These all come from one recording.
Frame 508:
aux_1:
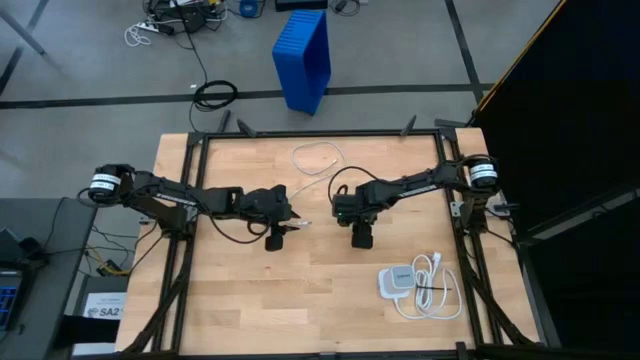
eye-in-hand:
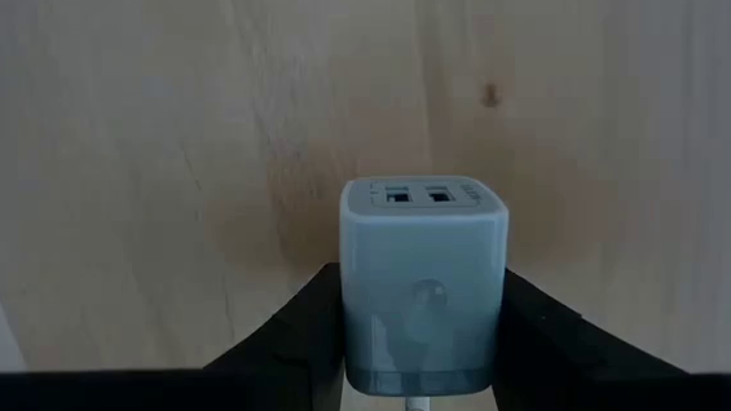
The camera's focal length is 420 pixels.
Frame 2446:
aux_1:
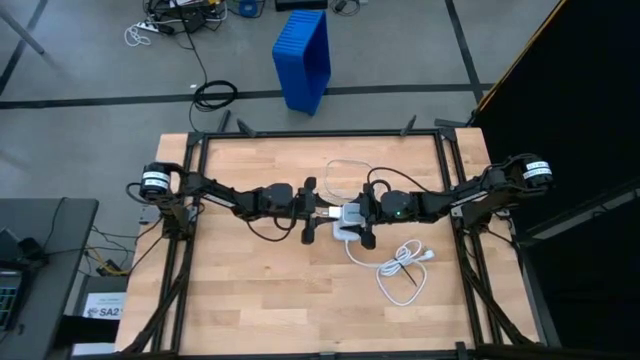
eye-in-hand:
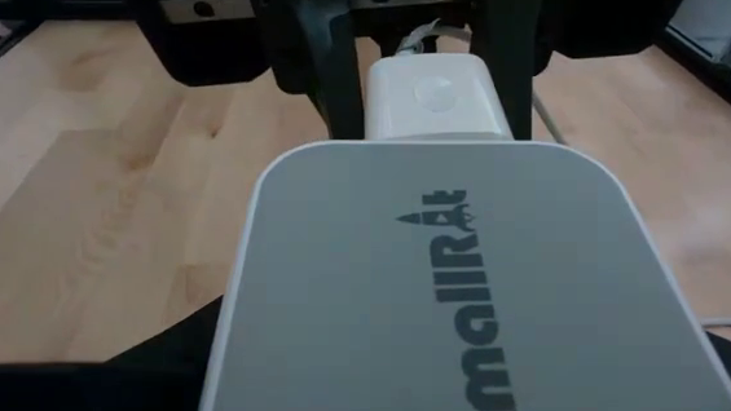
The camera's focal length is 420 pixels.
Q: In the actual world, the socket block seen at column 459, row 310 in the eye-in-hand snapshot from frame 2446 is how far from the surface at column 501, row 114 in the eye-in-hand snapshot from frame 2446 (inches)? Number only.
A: 2
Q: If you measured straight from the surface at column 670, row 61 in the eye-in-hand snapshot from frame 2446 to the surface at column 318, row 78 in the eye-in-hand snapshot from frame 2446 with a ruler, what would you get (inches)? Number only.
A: 20
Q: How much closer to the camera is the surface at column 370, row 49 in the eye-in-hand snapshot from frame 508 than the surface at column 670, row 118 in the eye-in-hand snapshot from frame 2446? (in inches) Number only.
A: 11
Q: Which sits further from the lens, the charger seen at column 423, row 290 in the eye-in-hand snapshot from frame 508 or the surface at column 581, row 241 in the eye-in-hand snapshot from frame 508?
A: surface at column 581, row 241 in the eye-in-hand snapshot from frame 508
